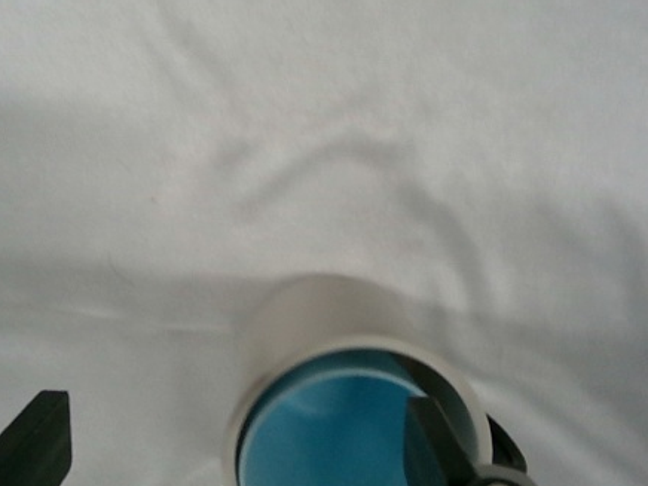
Q1. How much left-right adjustment before the fingers are lined up with the cloth at x=119, y=88, in cm?
A1. left 6.0 centimeters

Q2. How far ahead, along the approach direction, is the cloth at x=119, y=88 from the gripper fingers, in cm?
A2. 10.3 centimeters

Q3. According to the camera on the gripper, do we move up or down to point at the cloth at x=119, y=88?
A3. up

